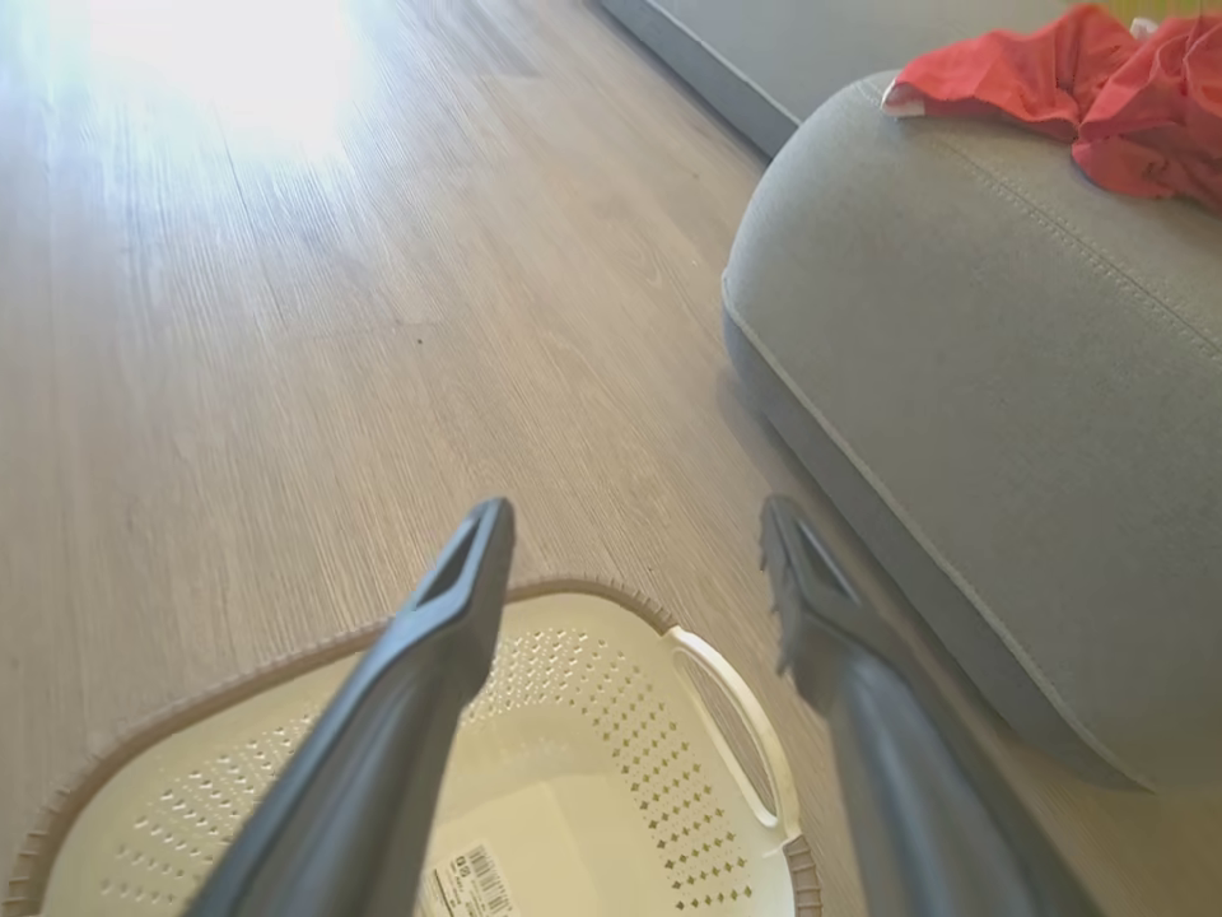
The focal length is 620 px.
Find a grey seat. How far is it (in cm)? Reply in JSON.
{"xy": [1122, 412], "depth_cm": 35.7}
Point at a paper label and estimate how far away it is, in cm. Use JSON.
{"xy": [465, 880], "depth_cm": 35.8}
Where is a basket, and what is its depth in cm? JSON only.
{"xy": [601, 813], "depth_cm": 39.0}
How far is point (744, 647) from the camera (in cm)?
51.6
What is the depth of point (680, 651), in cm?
33.2
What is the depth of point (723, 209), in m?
0.990
